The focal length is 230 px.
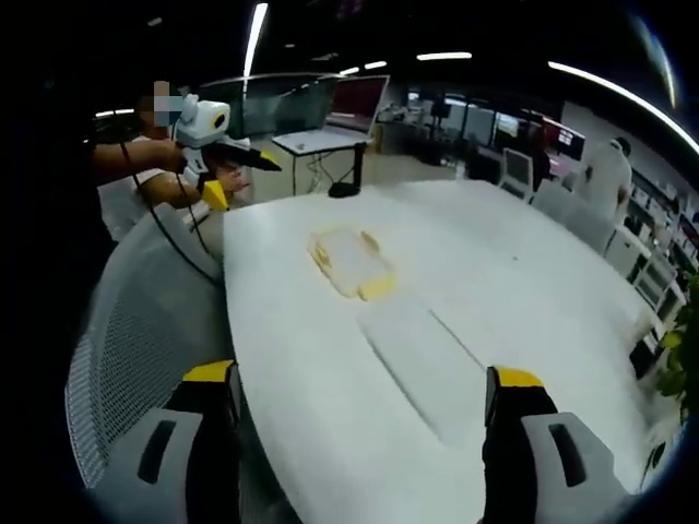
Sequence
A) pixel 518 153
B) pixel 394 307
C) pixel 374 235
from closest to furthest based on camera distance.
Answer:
1. pixel 394 307
2. pixel 374 235
3. pixel 518 153

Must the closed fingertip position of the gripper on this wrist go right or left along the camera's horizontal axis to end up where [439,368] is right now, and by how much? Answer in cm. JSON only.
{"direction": "right", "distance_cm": 8.9}

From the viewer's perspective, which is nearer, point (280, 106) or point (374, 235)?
point (374, 235)

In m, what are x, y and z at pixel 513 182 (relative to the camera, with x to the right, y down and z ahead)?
(1.621, -0.862, 1.918)

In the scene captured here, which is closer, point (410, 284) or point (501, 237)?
point (410, 284)

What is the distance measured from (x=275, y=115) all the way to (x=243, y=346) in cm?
559.3

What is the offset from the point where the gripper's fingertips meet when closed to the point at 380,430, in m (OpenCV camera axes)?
(0.011, 0.117, 0.068)

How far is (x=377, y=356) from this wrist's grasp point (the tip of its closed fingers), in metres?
0.153

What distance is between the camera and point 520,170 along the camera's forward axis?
1.756 m

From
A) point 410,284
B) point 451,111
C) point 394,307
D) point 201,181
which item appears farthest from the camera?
point 451,111

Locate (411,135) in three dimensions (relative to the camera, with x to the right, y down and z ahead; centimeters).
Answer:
(114.7, -282.9, 441.9)

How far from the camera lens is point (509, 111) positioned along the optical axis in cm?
282.2

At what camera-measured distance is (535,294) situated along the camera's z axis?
1.211ft

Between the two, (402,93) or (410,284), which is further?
(402,93)

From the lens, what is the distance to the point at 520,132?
2832 millimetres

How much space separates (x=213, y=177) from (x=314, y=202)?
375 millimetres

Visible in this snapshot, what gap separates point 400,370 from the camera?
0.254 m

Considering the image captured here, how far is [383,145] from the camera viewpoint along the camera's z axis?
4.629 metres

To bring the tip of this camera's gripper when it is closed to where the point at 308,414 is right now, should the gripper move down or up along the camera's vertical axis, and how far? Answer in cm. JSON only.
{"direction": "down", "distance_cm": 10.3}

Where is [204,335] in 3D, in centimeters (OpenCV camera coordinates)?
(-21.9, 10.0, 26.6)

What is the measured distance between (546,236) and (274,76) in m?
5.838

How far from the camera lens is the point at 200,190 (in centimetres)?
24.9

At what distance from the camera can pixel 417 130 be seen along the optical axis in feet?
14.097

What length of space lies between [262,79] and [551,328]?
6.004 m

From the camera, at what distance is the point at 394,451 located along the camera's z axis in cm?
17.6

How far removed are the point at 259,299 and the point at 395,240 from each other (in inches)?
11.57

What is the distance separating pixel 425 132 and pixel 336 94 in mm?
4310
